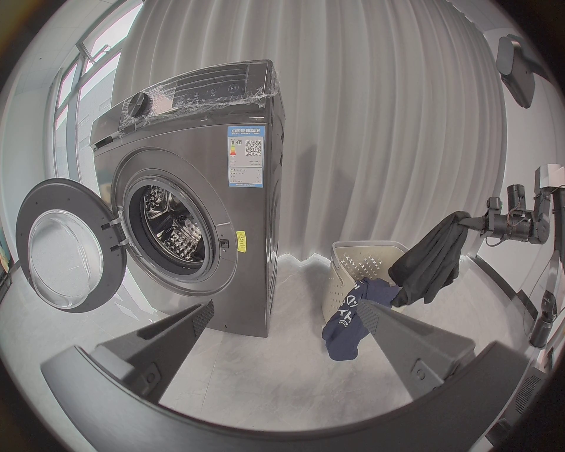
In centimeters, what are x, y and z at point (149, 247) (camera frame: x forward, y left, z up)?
(41.7, 45.4, -7.2)

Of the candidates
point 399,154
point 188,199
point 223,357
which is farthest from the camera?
point 399,154

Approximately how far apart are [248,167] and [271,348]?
63.5 cm

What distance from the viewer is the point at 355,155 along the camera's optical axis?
2.304 feet

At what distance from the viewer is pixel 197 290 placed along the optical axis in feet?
1.411

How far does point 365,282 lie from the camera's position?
375 millimetres

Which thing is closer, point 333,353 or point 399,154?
point 333,353

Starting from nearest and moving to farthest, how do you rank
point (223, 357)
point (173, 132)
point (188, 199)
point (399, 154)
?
point (173, 132)
point (188, 199)
point (223, 357)
point (399, 154)

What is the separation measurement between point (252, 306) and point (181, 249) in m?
0.440

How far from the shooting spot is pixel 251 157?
0.250 meters

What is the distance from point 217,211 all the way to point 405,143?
104.4cm

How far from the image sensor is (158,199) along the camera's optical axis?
0.583m

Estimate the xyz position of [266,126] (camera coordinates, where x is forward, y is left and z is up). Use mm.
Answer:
(227, 26, 166)

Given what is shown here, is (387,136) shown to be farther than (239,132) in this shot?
Yes

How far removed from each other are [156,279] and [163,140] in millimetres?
467

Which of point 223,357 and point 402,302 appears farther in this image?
point 223,357

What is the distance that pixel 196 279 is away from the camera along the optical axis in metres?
0.401

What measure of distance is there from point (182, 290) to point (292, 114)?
908 mm

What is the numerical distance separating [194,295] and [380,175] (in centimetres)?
103.5

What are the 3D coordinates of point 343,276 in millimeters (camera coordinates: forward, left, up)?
(447, -194, -159)

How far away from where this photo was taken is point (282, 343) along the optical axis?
1.715 ft

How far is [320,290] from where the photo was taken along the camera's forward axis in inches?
31.13

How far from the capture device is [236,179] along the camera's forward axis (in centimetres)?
26.7
